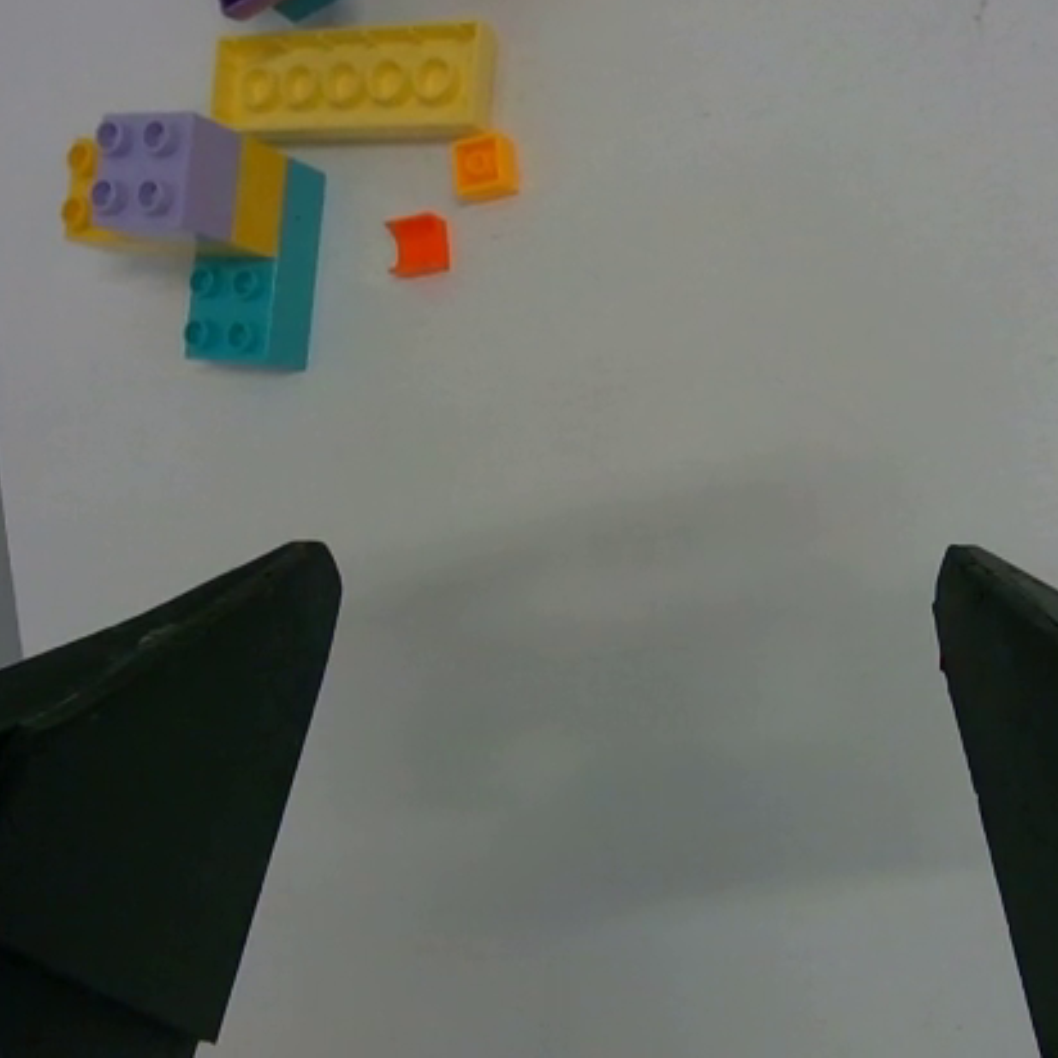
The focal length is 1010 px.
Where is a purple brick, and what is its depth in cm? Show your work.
Position in the image: (168, 165)
Edges: (99, 172), (238, 179)
Apparent size = sqrt((238 - 99)**2 + (179 - 172)**2) = 139 px
Real size ~ 3.6 cm
Depth = focal length * real size / apparent size = 1010 * 3.6 / 139 = 26.2 cm
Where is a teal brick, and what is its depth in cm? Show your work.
Position in the image: (247, 301)
Edges: (203, 256), (316, 268)
Apparent size = sqrt((316 - 203)**2 + (268 - 256)**2) = 114 px
Real size ~ 3.3 cm
Depth = focal length * real size / apparent size = 1010 * 3.3 / 114 = 29.2 cm
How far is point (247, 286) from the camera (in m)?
0.301
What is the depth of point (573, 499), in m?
0.287
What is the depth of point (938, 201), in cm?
25.9
